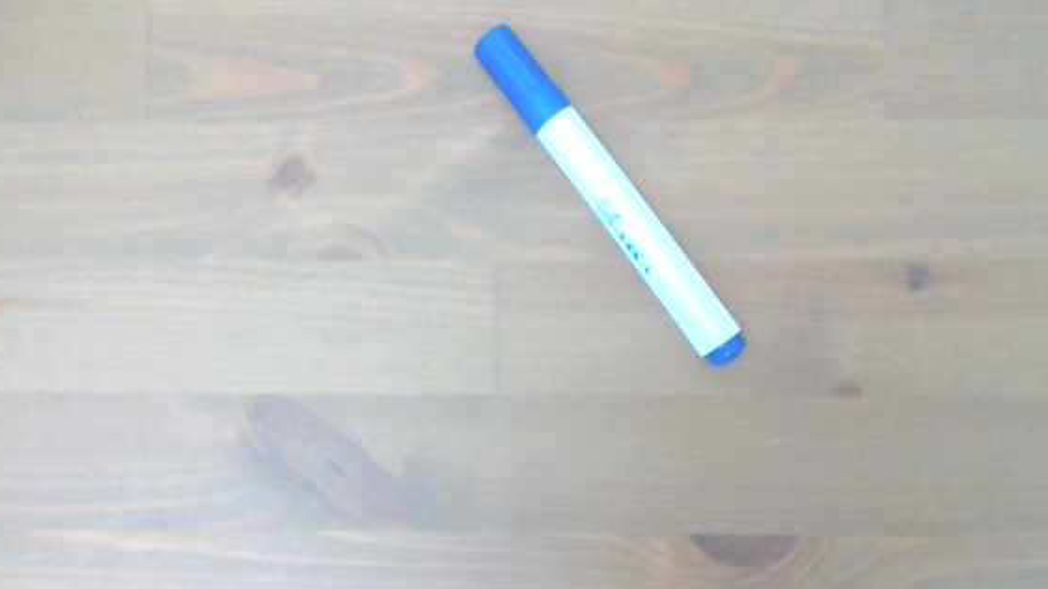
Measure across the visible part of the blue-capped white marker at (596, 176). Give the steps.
Physical span ≈ 13.3 cm
Endpoints: (488, 32), (733, 358)
Apparent span = √((733 − 488)² + (358 − 32)²) = 408 px
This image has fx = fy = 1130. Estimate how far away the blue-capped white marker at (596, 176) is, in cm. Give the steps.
Depth = focal length × physical span / apparent span = 1130 × 13.3 / 408 = 36.8 cm
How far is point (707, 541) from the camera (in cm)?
37.6
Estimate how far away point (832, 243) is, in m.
0.377
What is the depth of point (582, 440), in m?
0.378
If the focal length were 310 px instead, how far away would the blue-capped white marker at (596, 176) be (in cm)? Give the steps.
Depth = focal length × physical span / apparent span = 310 × 13.3 / 408 = 10.1 cm
